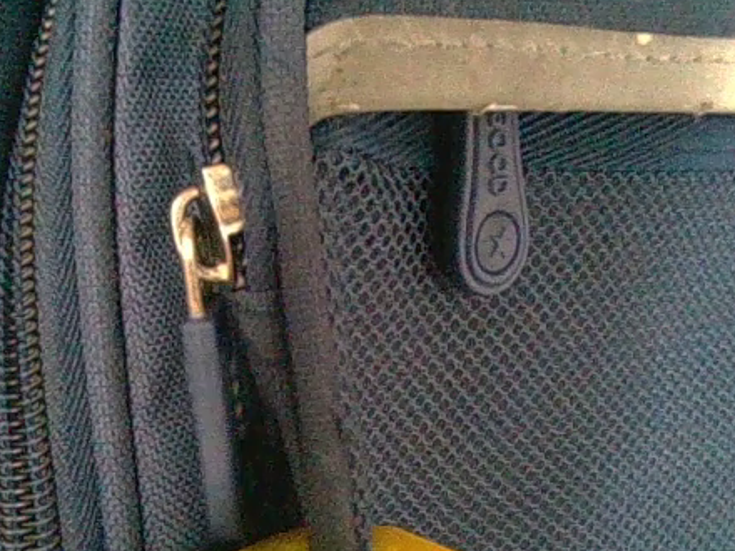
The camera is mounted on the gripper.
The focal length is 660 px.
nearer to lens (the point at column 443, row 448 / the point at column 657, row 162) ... point at column 443, row 448
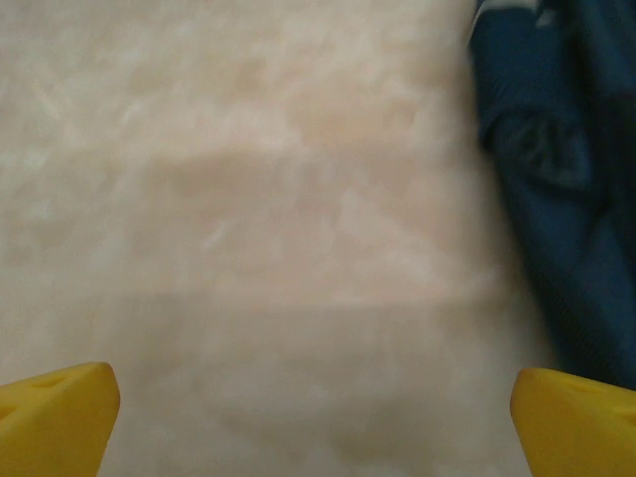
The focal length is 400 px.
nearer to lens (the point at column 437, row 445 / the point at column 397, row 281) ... point at column 437, row 445
